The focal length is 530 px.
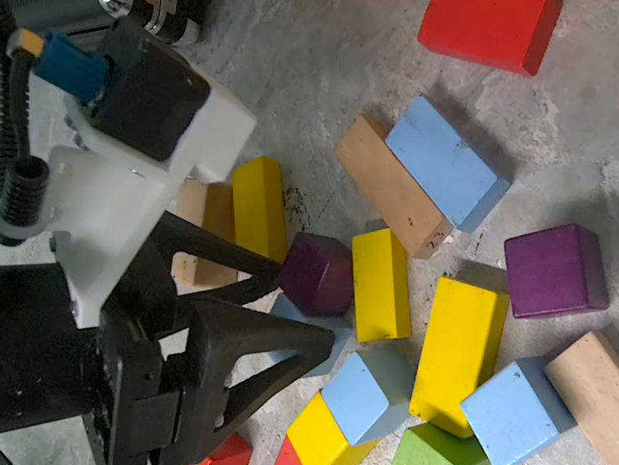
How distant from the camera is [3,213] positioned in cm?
18.3

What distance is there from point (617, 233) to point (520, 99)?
0.238ft

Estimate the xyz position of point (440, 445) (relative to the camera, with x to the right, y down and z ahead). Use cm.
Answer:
(5.5, 8.2, 20.9)

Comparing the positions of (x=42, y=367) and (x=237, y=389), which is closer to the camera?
(x=42, y=367)

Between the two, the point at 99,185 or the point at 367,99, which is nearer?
the point at 99,185

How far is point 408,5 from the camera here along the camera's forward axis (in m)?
0.282

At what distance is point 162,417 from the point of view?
20.7 cm

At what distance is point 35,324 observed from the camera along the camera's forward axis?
204mm

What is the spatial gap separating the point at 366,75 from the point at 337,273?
105 millimetres

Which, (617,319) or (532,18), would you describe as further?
(532,18)

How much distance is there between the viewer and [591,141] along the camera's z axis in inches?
8.07

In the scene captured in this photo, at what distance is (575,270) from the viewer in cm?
17.5

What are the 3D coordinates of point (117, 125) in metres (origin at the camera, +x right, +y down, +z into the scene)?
(-0.056, -0.029, 0.179)

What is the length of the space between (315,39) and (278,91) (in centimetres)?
3.7

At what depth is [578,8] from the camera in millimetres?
217

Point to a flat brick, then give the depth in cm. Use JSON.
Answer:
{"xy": [448, 163], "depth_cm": 23.5}

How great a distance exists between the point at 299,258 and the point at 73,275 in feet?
0.339

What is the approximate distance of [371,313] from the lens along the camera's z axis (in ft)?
0.845
